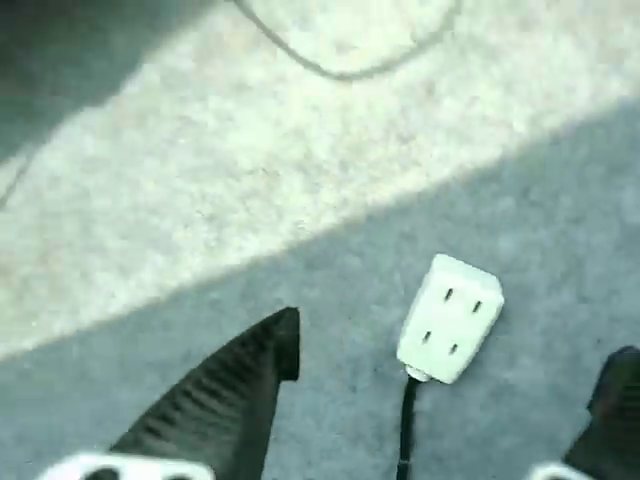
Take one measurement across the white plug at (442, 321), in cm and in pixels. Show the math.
Physical size ~ 3.0 cm
Opposite edges: (411, 307), (482, 340)
Size in pixels = sqrt((482 - 411)**2 + (340 - 307)**2) = 78 px
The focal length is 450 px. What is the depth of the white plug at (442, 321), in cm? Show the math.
Distance = focal length * physical size / size in pixels = 450 * 3.0 / 78 = 17.3 cm
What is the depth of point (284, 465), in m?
0.231
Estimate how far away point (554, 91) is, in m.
0.164
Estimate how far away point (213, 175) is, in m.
0.195
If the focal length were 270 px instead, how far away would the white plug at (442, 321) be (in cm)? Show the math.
Distance = focal length * physical size / size in pixels = 270 * 3.0 / 78 = 10.4 cm
